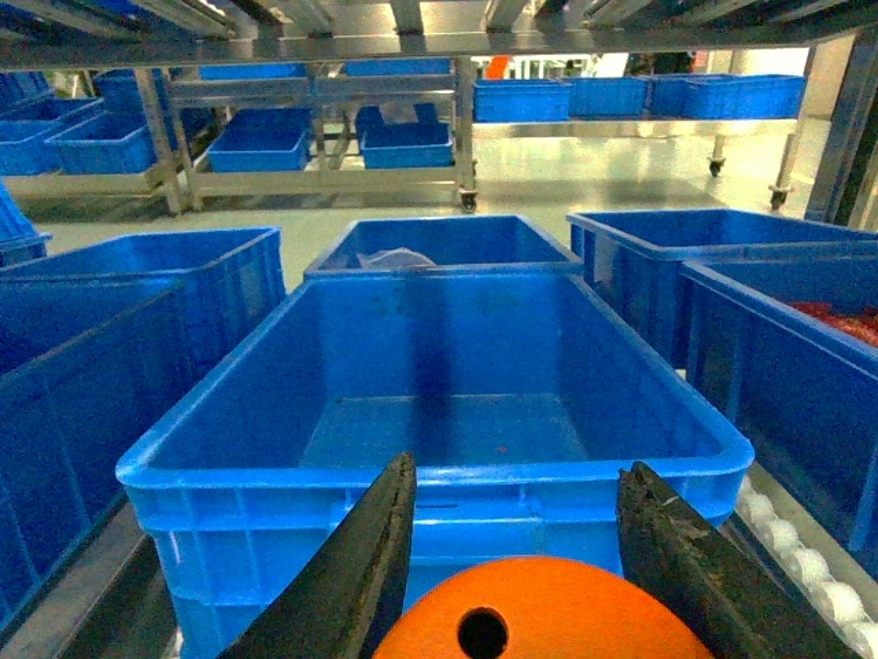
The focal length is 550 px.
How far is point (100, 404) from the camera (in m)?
0.51
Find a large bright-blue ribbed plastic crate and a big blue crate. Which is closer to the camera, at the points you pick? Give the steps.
Large bright-blue ribbed plastic crate: at (788, 376), depth ≈ 51.3 cm
Big blue crate: at (473, 374), depth ≈ 70.8 cm
Comparison: 51.3 < 70.8
Closer to the camera: large bright-blue ribbed plastic crate
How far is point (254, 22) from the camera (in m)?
0.92
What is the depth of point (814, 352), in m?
0.47
